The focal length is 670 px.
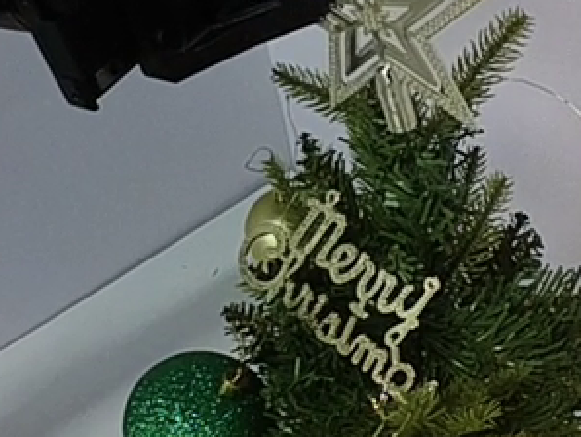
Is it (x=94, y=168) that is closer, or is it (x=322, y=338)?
(x=322, y=338)

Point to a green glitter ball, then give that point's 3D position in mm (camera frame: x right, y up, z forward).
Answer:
(190, 424), at (-44, -93, 291)

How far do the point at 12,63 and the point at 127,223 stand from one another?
25.9 centimetres

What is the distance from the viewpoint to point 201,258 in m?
0.843

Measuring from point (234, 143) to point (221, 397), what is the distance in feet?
2.031

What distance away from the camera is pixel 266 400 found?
0.943 ft

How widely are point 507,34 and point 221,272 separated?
61.1 centimetres

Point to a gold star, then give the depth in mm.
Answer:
(394, 18), 202 mm

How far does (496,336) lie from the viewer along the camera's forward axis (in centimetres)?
28.2

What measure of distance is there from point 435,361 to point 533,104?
14.64 inches

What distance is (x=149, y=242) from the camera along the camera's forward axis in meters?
0.860

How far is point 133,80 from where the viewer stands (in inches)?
29.52

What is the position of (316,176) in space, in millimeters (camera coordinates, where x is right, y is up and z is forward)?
(13, 20, 318)

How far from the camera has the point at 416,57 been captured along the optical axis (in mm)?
207

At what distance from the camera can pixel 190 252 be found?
2.807ft

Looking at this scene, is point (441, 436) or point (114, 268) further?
point (114, 268)

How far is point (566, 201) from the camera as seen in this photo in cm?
61.1

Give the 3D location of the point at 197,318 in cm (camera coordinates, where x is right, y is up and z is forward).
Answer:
(-10.5, -11.5, 75.8)

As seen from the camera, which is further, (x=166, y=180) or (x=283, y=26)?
(x=166, y=180)

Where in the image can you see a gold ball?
[277, 223]
